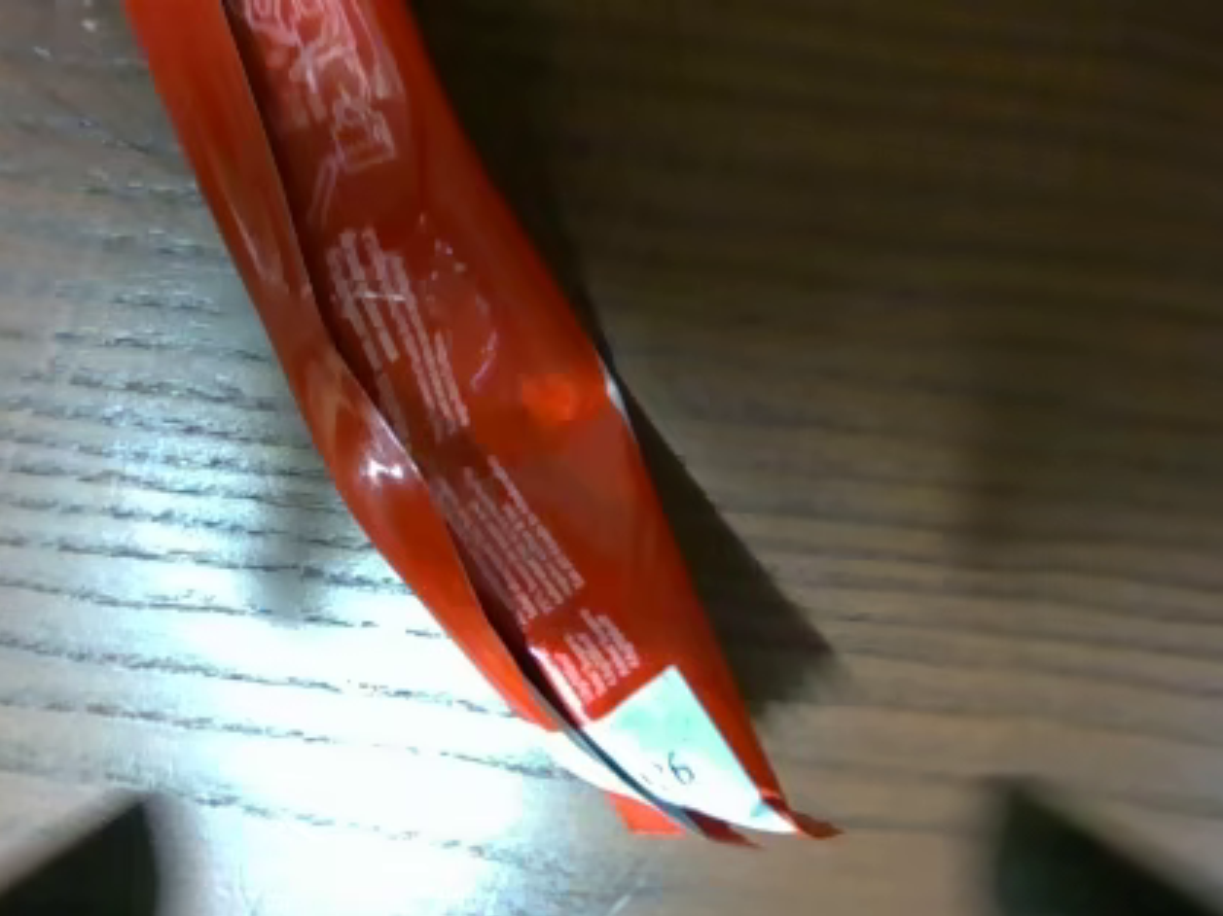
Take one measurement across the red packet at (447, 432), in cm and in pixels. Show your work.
Real size: about 2.9 cm
Edge pixels: (340, 486), (596, 358)
Size in the image = sqrt((596 - 340)^2 + (486 - 358)^2) = 286 px
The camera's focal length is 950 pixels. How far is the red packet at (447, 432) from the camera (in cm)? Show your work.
Depth = focal length * real size / size in the image = 950 * 2.9 / 286 = 9.6 cm
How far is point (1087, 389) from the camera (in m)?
0.108
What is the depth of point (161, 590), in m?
0.114
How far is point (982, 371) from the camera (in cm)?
10.7
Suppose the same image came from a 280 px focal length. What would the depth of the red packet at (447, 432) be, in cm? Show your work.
Depth = focal length * real size / size in the image = 280 * 2.9 / 286 = 2.8 cm
